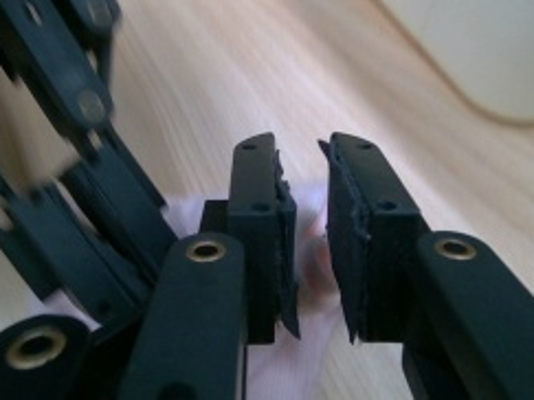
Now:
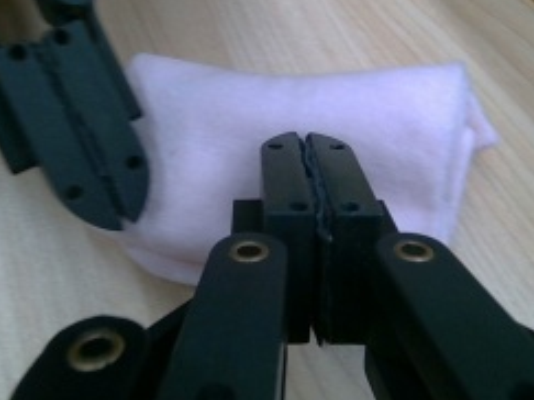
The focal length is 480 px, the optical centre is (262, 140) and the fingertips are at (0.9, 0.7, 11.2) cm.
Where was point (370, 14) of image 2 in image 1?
[314, 133]
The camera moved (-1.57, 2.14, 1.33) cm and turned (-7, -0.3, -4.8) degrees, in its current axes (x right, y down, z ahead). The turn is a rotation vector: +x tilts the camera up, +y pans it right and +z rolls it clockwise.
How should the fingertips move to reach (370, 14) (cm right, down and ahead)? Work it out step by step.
Same point in image 1: (314, 133)
Lens distortion: small
With the camera's turn undone = (314, 133) rotated by (7, 0.3, 4.8) degrees = (320, 79)
Disparity in y = 79 - 14 = 65 px
Pixels from centre = 79 - 140 = -61 px
Depth = (focal length * move down - pixels from centre * move ahead) / disparity = (480 * 2.14 - (-61) * 1.33) / 65 = (1027.2 - (-81.13)) / 65 = 1108.33 / 65 = 17.1 cm
Right of the camera = (x - centre x) * depth / focal length = (370 - 262) * 17.1 / 480 = 3.8 cm
Down from the camera = (y - centre y) * depth / focal length = (14 - 140) * 17.1 / 480 = -4.5 cm
From the fingertips = (right, down, depth) - fingertips = (3.8, -4.5, 17.1) - (0.9, 0.7, 11.2) = (2.9, -5.2, 5.9) cm
Between the fingers? no
